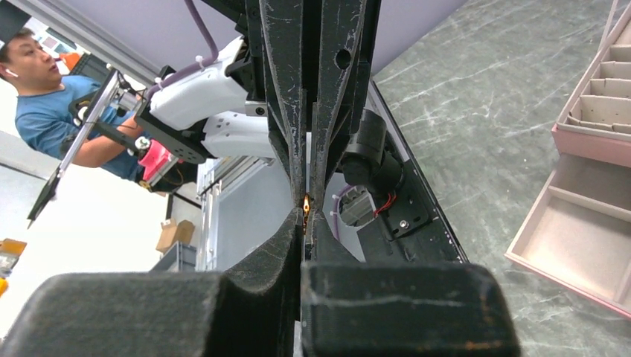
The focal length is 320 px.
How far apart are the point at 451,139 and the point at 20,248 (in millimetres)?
2958

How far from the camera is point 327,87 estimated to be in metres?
0.156

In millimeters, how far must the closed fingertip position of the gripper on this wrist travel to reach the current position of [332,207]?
426

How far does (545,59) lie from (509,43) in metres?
0.072

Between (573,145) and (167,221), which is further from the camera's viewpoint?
(167,221)

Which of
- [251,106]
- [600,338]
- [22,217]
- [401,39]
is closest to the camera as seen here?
[251,106]

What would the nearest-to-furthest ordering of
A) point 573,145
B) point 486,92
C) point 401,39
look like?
point 573,145, point 486,92, point 401,39

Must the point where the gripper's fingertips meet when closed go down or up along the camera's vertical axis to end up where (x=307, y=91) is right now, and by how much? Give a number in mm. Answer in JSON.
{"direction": "up", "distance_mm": 61}

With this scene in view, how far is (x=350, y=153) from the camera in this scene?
0.401 meters

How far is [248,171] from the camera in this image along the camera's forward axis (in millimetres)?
845

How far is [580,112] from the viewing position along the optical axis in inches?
12.42

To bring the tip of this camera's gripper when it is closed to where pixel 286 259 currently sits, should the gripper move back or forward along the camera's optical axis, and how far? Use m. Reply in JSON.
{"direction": "back", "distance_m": 0.061}

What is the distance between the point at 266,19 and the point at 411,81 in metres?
0.498

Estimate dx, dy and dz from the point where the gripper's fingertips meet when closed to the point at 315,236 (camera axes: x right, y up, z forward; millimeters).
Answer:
(4, -1, -42)

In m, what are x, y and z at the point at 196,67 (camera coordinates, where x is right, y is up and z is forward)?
(-0.141, 0.124, 0.365)

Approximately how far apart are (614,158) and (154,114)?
510mm

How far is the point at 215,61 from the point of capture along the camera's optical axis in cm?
34.2

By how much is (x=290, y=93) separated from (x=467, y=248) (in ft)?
1.095

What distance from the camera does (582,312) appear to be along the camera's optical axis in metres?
0.300

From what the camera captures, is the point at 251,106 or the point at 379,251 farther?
the point at 379,251

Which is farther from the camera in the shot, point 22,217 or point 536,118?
point 22,217

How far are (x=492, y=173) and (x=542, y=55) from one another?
191 mm

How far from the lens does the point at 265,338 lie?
2.25 inches

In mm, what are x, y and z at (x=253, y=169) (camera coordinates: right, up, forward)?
(-175, 20, 834)

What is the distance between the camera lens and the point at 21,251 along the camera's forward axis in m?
2.243

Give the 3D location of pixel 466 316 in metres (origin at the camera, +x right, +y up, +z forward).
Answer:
(0.014, -0.014, 0.031)

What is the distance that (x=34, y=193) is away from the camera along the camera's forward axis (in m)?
2.451
